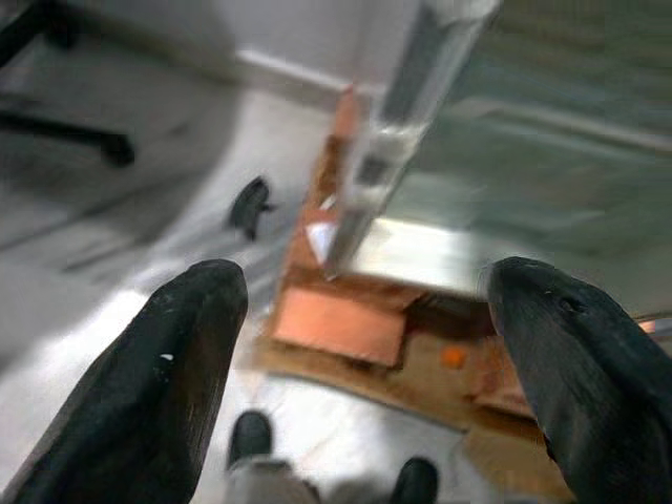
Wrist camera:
3D dist point (x=333, y=168) to point (x=17, y=168) (cm)	62.8
3D dist point (x=333, y=333) to point (x=144, y=268) (cm)	37.3
3D dist point (x=33, y=57) to point (x=568, y=480) (cm)	112.0
distance camera to point (x=17, y=168) (cm)	82.0
closer to viewer point (x=333, y=333) vs point (x=568, y=480)	point (x=568, y=480)
nearer of point (x=333, y=168) and point (x=33, y=57)	point (x=333, y=168)
measured depth of point (x=144, y=268) (cm)	77.1
point (x=139, y=256) z distance from camera (cm)	78.1
